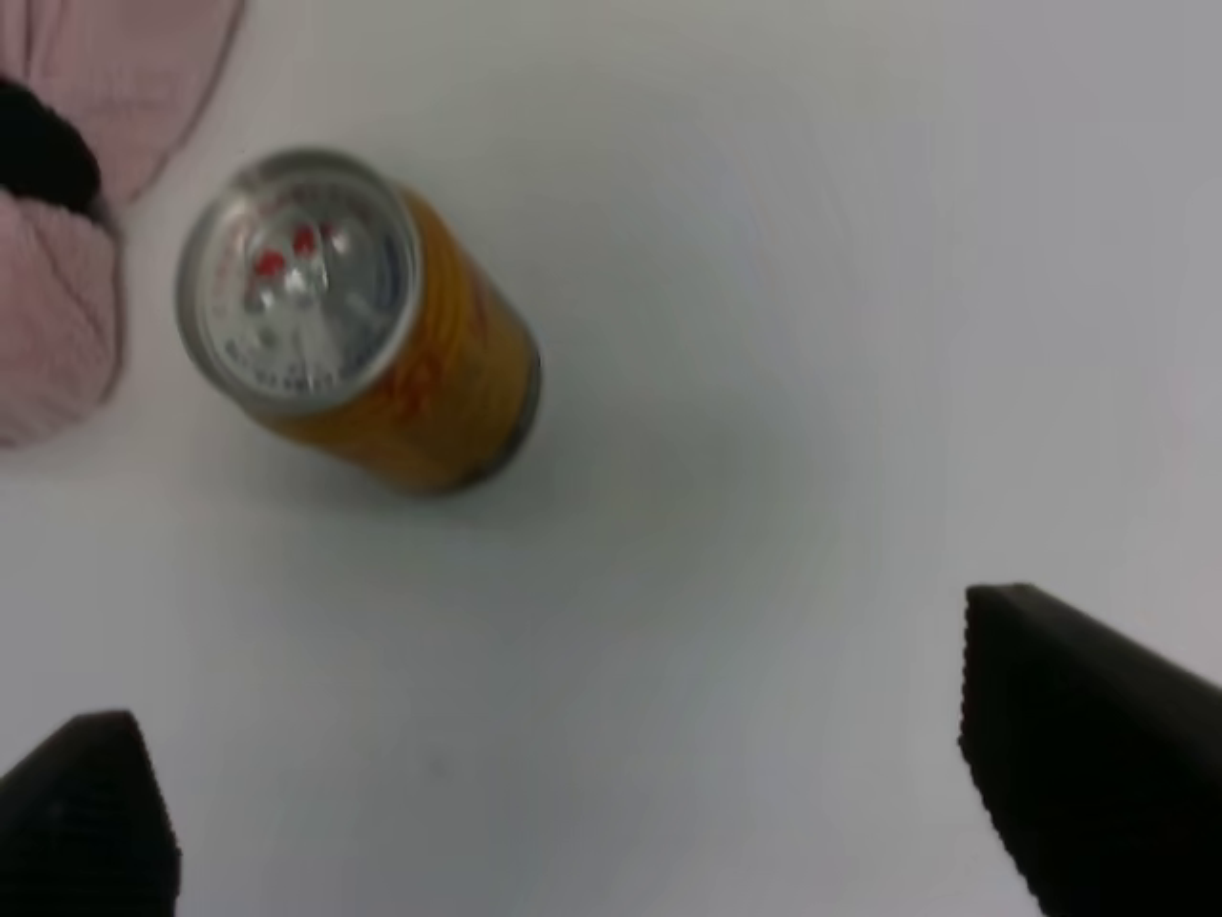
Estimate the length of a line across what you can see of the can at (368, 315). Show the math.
Actual size ≈ 5.7 cm
Edges: (298, 439), (430, 207)
Apparent size = √((430 - 298)² + (439 - 207)²) = 267 px
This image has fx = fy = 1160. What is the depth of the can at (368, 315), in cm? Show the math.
Distance from the camera = focal length · actual size / apparent size = 1160 · 5.7 / 267 = 24.8 cm
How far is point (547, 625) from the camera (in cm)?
31.8
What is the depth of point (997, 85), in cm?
31.0
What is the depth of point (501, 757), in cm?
31.5
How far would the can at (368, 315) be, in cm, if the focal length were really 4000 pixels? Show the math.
Distance from the camera = focal length · actual size / apparent size = 4000 · 5.7 / 267 = 85.4 cm
